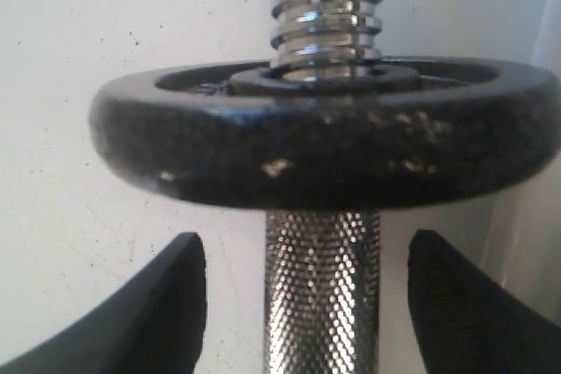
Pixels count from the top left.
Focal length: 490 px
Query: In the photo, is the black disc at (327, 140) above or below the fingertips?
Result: Above
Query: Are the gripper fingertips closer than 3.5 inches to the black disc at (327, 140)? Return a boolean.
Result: True
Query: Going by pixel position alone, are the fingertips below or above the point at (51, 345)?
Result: Above
